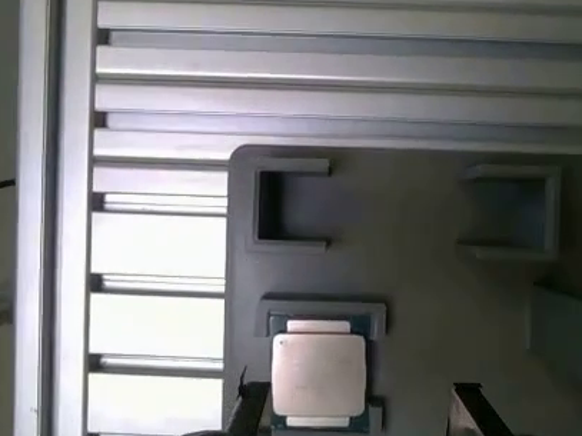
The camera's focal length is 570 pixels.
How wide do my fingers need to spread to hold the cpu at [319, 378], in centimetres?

~4.3 centimetres

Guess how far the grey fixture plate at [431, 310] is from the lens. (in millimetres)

~266 millimetres

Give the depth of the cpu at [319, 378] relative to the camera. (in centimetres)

~25.3 centimetres

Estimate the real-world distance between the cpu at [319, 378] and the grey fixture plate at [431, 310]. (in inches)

~2.4 inches

